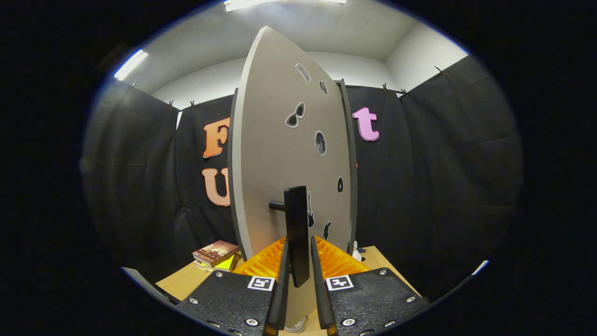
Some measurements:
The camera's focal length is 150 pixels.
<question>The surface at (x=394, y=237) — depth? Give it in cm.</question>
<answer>Roughly 89.6 cm from the viewpoint.</answer>
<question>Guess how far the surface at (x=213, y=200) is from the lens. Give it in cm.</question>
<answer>It's 92.9 cm away.</answer>
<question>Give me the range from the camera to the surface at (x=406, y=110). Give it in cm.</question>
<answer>Maybe 90.9 cm.</answer>
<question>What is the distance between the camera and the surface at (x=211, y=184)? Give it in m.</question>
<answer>The surface at (x=211, y=184) sits about 0.928 m away.</answer>
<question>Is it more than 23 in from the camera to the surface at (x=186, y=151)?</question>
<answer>yes</answer>
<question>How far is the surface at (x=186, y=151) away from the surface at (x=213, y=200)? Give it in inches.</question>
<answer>19.6 in</answer>
